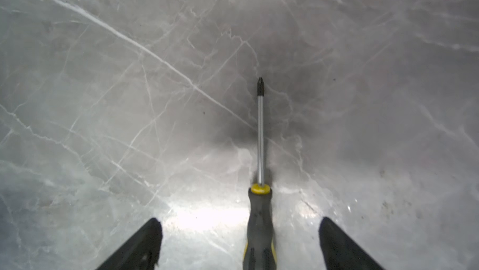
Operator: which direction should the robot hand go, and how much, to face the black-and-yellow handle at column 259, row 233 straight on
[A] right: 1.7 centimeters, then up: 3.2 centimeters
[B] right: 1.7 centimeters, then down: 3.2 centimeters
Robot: B
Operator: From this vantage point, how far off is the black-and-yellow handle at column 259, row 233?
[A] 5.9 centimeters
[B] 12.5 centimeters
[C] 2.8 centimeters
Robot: B
